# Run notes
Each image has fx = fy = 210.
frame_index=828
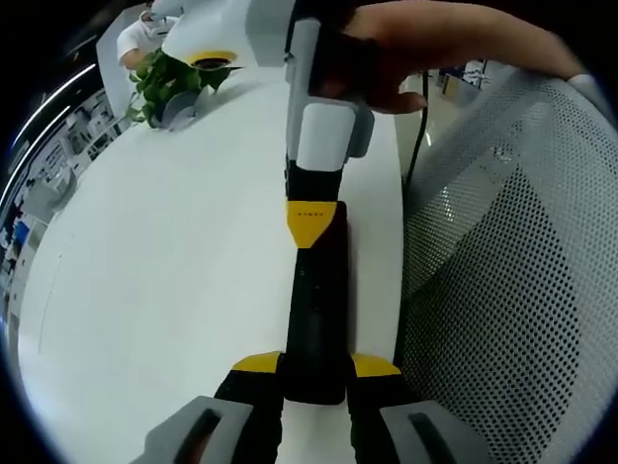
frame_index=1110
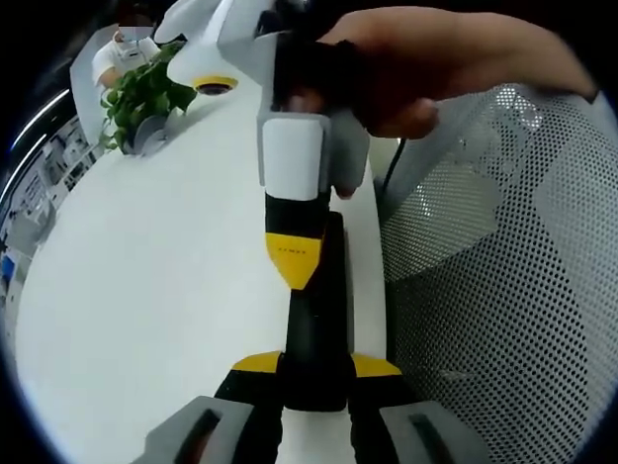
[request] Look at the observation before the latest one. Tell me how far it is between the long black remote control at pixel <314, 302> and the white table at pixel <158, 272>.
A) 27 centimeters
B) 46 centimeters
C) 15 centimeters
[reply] C
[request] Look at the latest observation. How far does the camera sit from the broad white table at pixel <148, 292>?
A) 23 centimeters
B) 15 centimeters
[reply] B
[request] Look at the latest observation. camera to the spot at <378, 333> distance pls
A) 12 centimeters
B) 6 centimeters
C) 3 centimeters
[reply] A
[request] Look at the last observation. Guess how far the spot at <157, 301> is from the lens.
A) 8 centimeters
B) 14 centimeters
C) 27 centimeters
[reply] B
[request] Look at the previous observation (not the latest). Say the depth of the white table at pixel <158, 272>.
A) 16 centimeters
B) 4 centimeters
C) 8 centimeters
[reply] A
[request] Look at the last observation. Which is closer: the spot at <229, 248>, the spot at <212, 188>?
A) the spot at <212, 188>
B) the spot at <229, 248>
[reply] B
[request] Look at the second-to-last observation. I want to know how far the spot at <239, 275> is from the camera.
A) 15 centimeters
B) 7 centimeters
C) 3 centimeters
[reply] A
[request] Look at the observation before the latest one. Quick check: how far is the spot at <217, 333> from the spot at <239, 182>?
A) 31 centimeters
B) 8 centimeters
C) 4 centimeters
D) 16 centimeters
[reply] D
